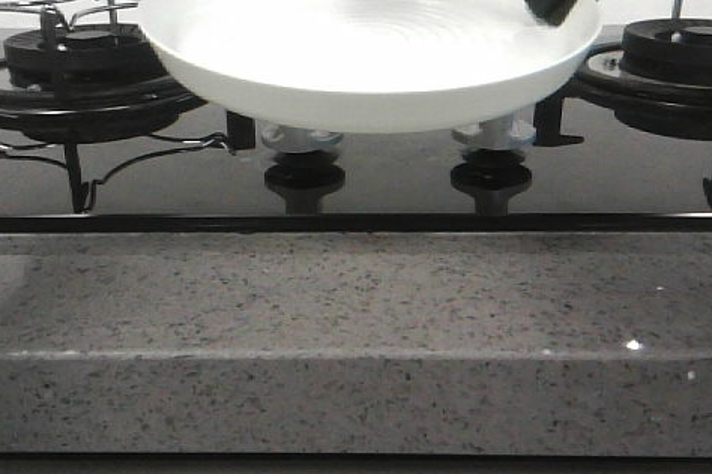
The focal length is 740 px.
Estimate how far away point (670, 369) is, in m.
0.23
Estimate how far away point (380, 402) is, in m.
0.24
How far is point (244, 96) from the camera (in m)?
0.24
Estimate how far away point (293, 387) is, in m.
0.24
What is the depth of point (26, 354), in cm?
23.4
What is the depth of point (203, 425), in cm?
24.2
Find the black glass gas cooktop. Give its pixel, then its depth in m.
(616, 183), 0.484 m
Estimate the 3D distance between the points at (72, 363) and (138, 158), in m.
0.65
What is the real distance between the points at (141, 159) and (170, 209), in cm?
6.6
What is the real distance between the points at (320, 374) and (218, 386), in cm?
3.3
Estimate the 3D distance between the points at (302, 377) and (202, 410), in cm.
3.6
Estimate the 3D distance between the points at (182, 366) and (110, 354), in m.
0.02
